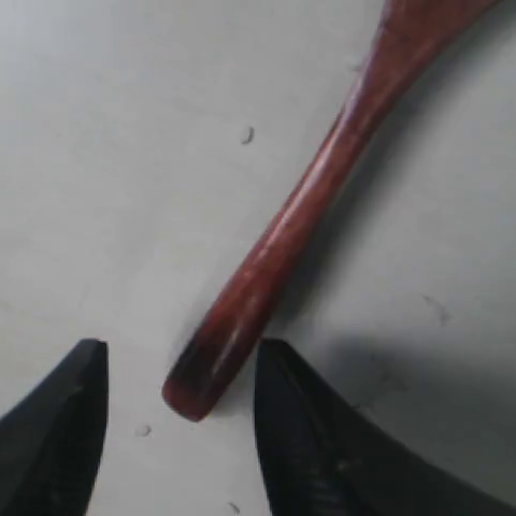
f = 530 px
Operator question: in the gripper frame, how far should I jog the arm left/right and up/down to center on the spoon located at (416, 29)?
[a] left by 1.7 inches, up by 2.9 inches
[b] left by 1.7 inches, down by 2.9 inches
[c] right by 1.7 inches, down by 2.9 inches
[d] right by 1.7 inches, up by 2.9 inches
d

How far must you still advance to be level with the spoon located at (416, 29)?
0.3 inches

